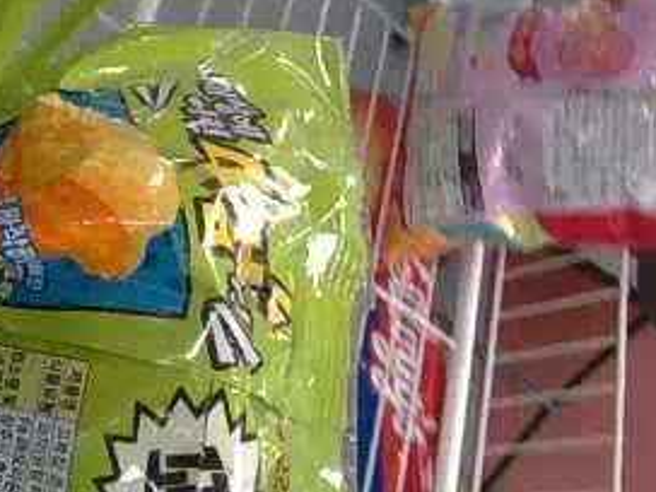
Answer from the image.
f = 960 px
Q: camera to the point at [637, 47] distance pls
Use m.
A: Roughly 0.470 meters from the viewpoint.
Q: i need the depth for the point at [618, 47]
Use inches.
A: It's about 18.6 inches away.
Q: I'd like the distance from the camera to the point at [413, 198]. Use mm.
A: Roughly 503 millimeters.
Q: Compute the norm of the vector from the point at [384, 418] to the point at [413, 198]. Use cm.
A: I get 11.7 centimeters.
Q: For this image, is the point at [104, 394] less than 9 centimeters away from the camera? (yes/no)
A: no
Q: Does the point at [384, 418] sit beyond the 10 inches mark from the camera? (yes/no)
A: yes
